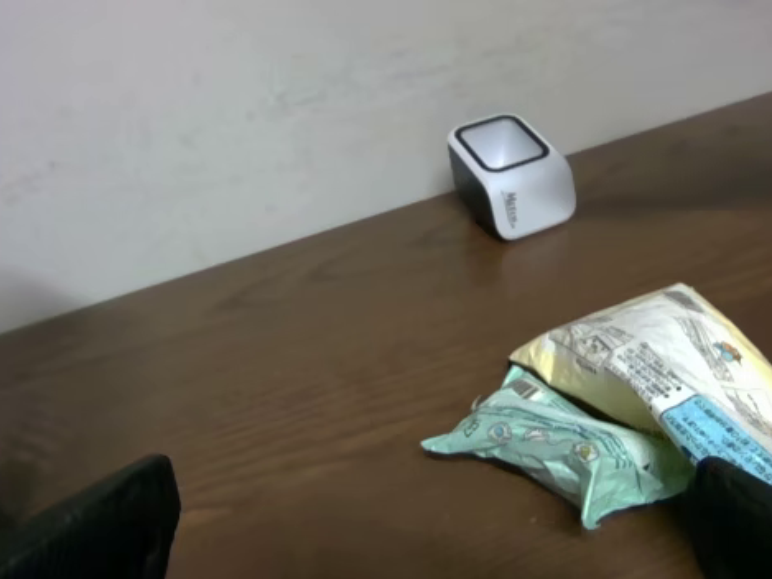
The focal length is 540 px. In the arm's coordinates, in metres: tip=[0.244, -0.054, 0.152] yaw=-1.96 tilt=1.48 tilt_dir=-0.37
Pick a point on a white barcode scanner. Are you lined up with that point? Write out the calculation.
White barcode scanner: pixel (512, 175)
Going straight down, the gripper lands: below the picture
Gap right in the picture ≈ 0.061 m
Gap up in the picture ≈ 0.401 m
Picture right, in the arm's axes = (cos(yaw), sin(yaw)) = (cos(-1.96), sin(-1.96)) = (-0.379, -0.925)
Picture up, in the arm's axes = (-sin(yaw), cos(yaw)) = (0.925, -0.379)
Move = gap right · picture right + gap up · picture up = 0.061 · (-0.379, -0.925) + 0.401 · (0.925, -0.379) = (0.348, -0.208) m
Goal = tip + move = (0.244, -0.054) + (0.348, -0.208) = (0.592, -0.262) m
Length of the move = √(0.348² + (-0.208)²) = 0.405 m
Lined up (within 0.02 m)? 0.405 ≥ 0.02, so no
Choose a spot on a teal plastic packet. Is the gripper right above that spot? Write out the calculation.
Teal plastic packet: pixel (611, 467)
Going straight down, the gripper lands: below the picture
Gap right in the picture ≈ 0.064 m
Gap up in the picture ≈ 0.103 m
Picture right, in the arm's axes = (cos(yaw), sin(yaw)) = (cos(-1.96), sin(-1.96)) = (-0.379, -0.925)
Picture up, in the arm's axes = (-sin(yaw), cos(yaw)) = (0.925, -0.379)
Move = gap right · picture right + gap up · picture up = 0.064 · (-0.379, -0.925) + 0.103 · (0.925, -0.379) = (0.071, -0.098) m
Goal = tip + move = (0.244, -0.054) + (0.071, -0.098) = (0.315, -0.152) m
Length of the move = √(0.071² + (-0.098)²) = 0.121 m
Lined up (within 0.02 m)? 0.121 ≥ 0.02, so no
